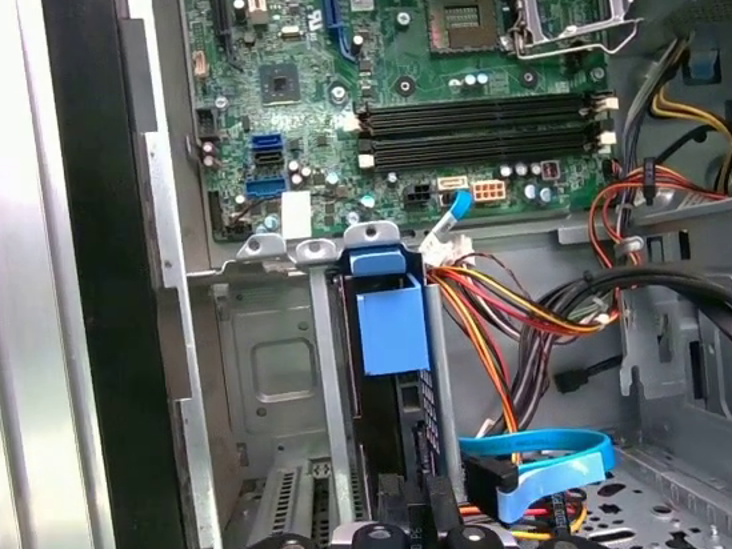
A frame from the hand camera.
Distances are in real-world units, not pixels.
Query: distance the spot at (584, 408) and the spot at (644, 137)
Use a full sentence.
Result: In the real scene, the spot at (584, 408) and the spot at (644, 137) are separated by 17.6cm, point to point.
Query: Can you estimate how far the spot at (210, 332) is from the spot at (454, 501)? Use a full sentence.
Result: The vector from the spot at (454, 501) to the spot at (210, 332) has a length of 19.8cm.
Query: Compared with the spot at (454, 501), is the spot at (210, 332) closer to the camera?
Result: Nope
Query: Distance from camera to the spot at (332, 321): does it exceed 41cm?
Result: Nope
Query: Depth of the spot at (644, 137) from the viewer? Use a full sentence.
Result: In camera coordinates, the spot at (644, 137) has a depth of 32.8cm.
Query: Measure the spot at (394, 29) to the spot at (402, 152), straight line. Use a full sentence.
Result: The distance separating the spot at (394, 29) and the spot at (402, 152) is roughly 7.3cm.
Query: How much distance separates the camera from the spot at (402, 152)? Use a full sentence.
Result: The photo places the spot at (402, 152) at a depth of 30.0cm.
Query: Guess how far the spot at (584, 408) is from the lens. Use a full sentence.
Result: Seen from the camera, the spot at (584, 408) lies at a depth of 32.7cm.
